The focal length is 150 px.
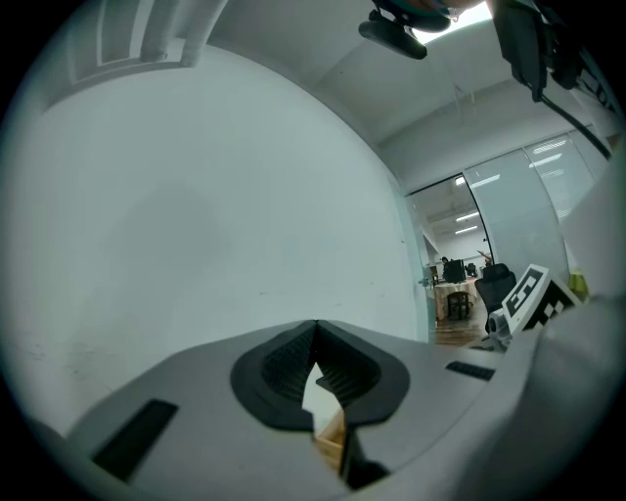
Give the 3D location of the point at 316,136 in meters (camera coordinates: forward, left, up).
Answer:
(0.698, -0.014, 0.629)

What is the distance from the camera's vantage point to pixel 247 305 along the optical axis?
0.316 metres

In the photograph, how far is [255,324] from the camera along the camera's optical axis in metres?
0.316

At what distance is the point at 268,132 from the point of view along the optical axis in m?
0.480

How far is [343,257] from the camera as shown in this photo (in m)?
0.592

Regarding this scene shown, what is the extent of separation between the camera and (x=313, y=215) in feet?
1.747

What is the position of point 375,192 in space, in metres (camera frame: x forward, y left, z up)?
(1.033, -0.466, 0.440)

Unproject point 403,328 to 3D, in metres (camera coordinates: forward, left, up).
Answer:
(0.881, -0.636, -0.557)

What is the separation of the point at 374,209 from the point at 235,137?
2.851 feet

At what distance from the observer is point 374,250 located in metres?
0.789

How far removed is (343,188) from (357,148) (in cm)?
68.4

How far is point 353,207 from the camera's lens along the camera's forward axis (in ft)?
2.438

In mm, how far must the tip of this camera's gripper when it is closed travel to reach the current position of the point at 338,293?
439

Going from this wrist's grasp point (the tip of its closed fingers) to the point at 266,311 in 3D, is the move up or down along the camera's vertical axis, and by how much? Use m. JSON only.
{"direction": "down", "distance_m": 0.100}

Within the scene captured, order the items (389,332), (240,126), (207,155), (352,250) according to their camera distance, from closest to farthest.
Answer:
(207,155) < (240,126) < (352,250) < (389,332)

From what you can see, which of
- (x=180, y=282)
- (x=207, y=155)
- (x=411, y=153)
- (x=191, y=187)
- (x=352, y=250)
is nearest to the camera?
(x=180, y=282)

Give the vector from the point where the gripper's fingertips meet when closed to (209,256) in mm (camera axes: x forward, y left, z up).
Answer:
(177, 238, 38)

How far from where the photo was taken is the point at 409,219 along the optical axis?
5.030ft

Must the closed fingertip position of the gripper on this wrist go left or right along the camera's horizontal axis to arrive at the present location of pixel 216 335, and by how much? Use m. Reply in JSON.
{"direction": "left", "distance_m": 0.213}

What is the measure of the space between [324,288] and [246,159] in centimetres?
49.0

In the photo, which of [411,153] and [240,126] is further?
[411,153]

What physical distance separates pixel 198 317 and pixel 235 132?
1.818 feet

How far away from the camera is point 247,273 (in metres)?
0.336

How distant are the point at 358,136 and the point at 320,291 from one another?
1551 millimetres

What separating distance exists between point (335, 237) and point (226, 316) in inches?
17.99

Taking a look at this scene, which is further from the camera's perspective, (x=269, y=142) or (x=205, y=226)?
(x=269, y=142)
